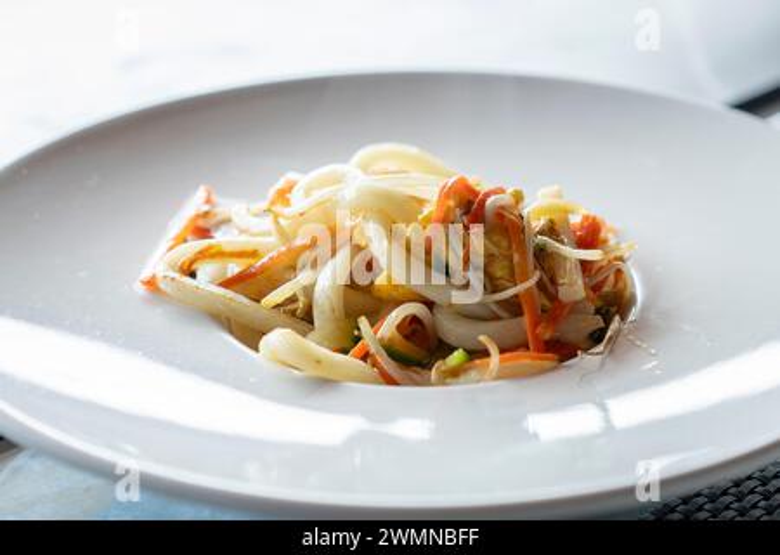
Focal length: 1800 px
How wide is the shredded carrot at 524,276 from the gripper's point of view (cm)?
0.4 cm
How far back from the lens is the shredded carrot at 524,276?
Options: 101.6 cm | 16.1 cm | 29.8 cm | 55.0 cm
55.0 cm
